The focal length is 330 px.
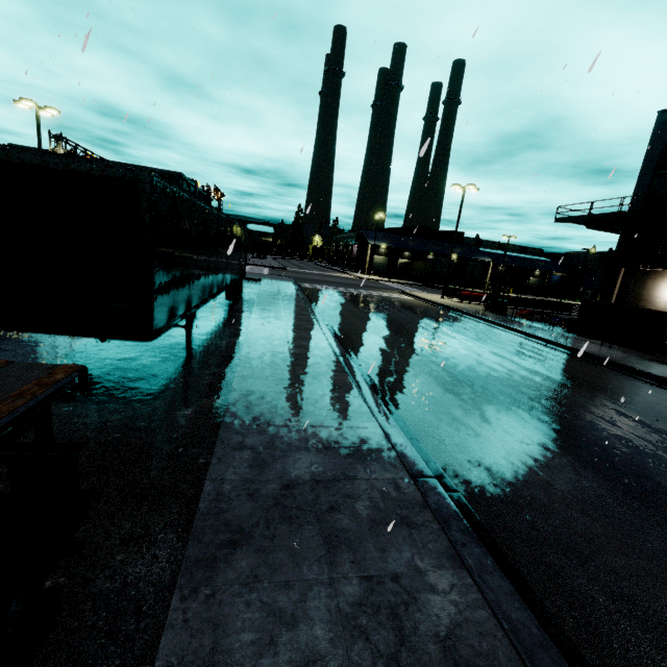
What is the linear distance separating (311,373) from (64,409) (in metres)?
4.48

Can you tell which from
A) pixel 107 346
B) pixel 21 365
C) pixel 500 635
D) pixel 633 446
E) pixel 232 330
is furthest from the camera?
pixel 232 330

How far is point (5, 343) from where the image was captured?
26.5 feet

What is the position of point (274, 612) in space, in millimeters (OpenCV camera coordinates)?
(-441, 2087, 2496)

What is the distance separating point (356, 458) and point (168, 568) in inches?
94.8

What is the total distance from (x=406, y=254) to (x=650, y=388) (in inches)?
2224

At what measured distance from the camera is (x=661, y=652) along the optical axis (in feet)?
9.31

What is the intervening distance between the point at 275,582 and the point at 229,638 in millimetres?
496

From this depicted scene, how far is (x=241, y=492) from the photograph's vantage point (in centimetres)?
365

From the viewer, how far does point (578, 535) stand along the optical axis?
13.3 feet

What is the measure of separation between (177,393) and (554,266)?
8731 centimetres

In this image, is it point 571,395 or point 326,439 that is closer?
point 326,439

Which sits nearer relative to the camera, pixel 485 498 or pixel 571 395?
pixel 485 498

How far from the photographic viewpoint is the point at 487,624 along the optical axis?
2.61 metres

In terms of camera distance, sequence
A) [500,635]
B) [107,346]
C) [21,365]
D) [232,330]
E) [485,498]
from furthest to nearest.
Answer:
[232,330] → [107,346] → [485,498] → [21,365] → [500,635]

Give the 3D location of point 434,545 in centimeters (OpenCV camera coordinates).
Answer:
(99, 209, 329)

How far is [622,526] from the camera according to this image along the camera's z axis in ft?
14.1

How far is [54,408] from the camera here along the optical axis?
564cm

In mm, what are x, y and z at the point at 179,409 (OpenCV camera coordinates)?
(-2834, 1393, 6148)

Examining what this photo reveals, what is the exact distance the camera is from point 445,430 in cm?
625

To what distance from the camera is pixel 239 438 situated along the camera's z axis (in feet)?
15.3

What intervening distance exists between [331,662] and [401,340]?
11.5m

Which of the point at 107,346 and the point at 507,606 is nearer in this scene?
the point at 507,606
